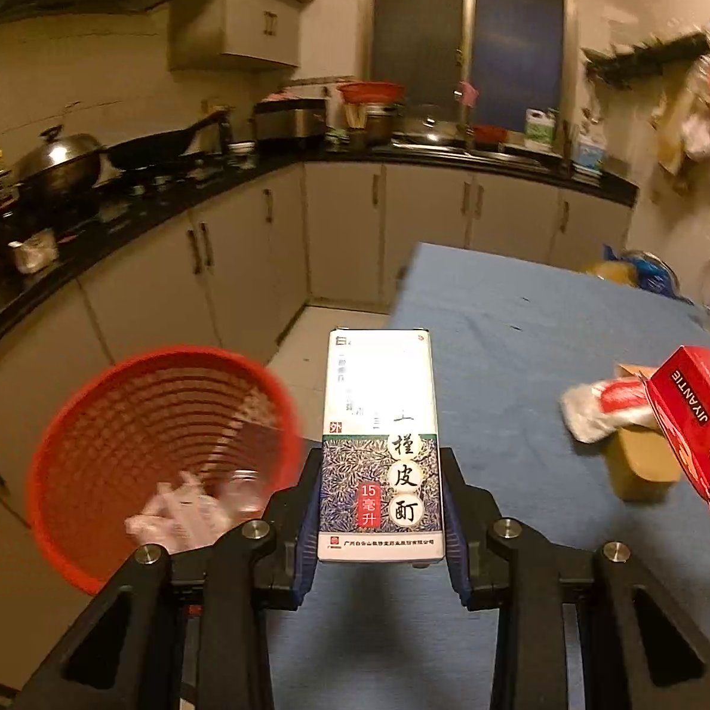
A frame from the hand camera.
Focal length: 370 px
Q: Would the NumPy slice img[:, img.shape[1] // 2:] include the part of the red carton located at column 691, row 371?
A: Yes
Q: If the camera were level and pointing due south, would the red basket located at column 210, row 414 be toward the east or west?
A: East
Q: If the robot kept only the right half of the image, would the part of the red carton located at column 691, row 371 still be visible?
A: Yes
